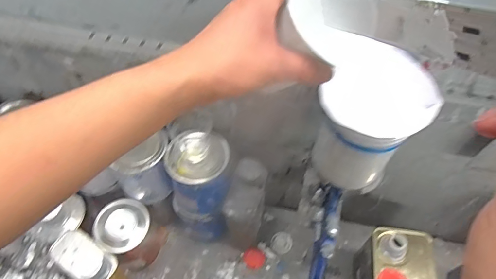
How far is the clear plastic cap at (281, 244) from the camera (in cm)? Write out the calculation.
Endpoints: (281, 231), (281, 255)
Physical size ≈ 5.2 cm
Apparent size = 255 - 231 = 24 px
Focal length ≈ 370 px
Depth = focal length * physical size / apparent size = 370 * 5.2 / 24 = 80.2 cm
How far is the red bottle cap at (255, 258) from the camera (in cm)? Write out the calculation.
Endpoints: (242, 258), (265, 258)
Physical size ≈ 5.0 cm
Apparent size = 265 - 242 = 23 px
Depth = focal length * physical size / apparent size = 370 * 5.0 / 23 = 80.4 cm
